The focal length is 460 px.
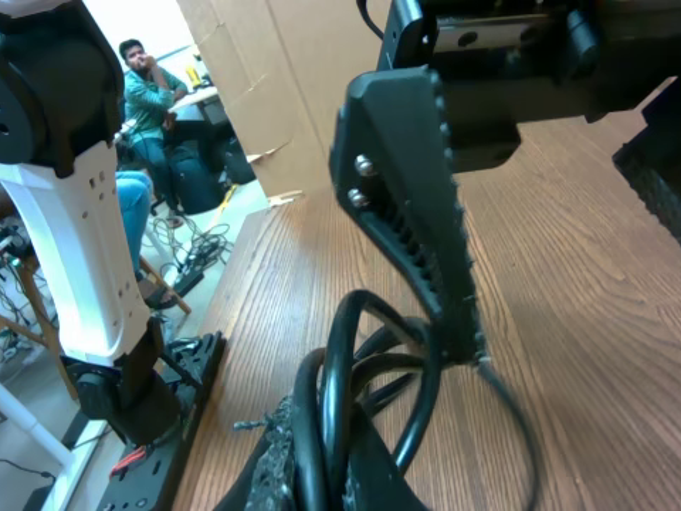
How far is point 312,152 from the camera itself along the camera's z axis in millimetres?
930

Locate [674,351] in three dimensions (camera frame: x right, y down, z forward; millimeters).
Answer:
(290, 83, 399)

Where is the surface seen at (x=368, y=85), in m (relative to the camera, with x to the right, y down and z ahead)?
(0.007, -0.043, 0.115)

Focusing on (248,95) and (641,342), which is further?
(248,95)

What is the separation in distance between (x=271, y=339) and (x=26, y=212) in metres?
0.353

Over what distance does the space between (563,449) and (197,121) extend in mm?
3662

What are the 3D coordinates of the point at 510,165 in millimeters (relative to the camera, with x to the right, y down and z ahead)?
(283, -150, 770)

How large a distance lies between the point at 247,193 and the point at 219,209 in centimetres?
25.1

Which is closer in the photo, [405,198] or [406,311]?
[405,198]

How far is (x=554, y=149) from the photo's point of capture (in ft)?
2.498

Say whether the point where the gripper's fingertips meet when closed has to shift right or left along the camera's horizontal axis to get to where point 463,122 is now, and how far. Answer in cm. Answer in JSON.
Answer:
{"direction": "right", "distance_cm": 4.6}

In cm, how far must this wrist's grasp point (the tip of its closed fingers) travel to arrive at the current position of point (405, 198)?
5.8

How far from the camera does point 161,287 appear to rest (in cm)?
229.3

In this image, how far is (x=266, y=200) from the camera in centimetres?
103.7

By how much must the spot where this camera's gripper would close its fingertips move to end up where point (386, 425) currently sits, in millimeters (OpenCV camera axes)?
(45, 126, 340)

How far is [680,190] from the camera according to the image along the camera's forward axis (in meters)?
0.169

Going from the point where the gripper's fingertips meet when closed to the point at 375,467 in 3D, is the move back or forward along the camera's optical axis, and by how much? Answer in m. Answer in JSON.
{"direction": "back", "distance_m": 0.031}

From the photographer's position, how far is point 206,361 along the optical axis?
580 mm

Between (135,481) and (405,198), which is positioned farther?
(135,481)

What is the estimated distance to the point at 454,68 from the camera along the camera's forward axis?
0.148 metres

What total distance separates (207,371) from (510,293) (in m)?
0.375

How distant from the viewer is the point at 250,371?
57.2 cm

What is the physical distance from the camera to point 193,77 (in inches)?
152.17

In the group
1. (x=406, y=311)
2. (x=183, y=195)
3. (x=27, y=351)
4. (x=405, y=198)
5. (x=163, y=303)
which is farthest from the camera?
(x=183, y=195)

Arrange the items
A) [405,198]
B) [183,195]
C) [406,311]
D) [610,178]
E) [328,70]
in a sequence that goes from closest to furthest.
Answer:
[405,198] < [406,311] < [610,178] < [328,70] < [183,195]

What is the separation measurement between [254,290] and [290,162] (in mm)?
328

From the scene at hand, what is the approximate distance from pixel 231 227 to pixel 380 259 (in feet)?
8.542
